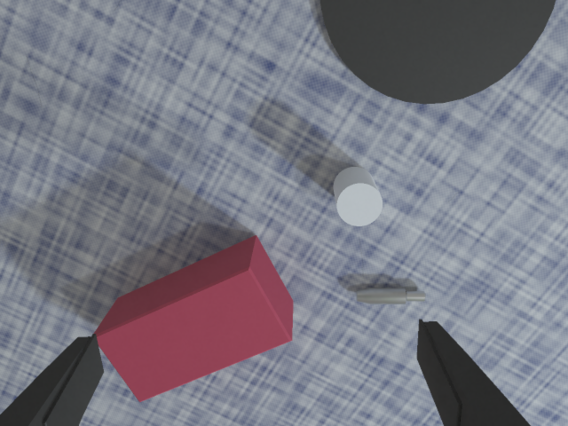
In this photo, of the plug at <389, 295> and the cap at <357, 196>, the more distant one is the plug.
In this image, the depth of point <169, 384> is roughly 25.4 cm.
The distance from the camera to the block at <197, 320> comes out to 24.1 cm.
From the viewpoint of this photo, point <0, 3> is 23.1 cm away.
Between point <18, 362> and point <171, 329>, the more distant from the lens is point <18, 362>.
